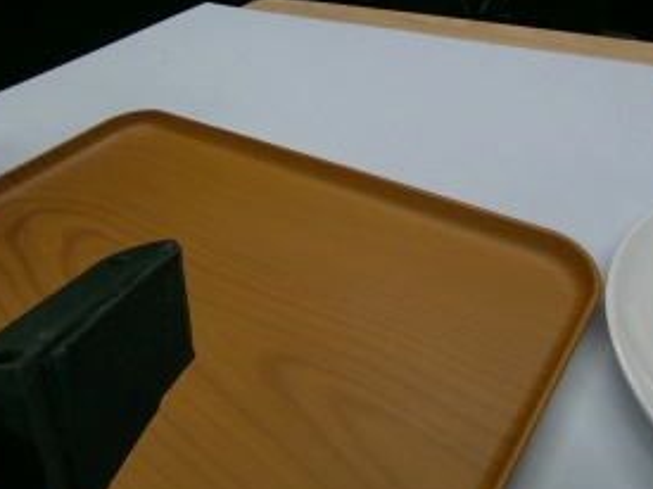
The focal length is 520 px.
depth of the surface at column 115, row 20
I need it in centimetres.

Maybe 117.3 centimetres.

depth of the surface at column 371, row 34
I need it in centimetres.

Maybe 50.8 centimetres.

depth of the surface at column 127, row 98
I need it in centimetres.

Maybe 48.6 centimetres.

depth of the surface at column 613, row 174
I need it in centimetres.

Maybe 28.3 centimetres.

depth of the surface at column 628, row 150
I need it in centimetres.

Maybe 29.6 centimetres.

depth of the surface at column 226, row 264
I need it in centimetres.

Maybe 28.4 centimetres.

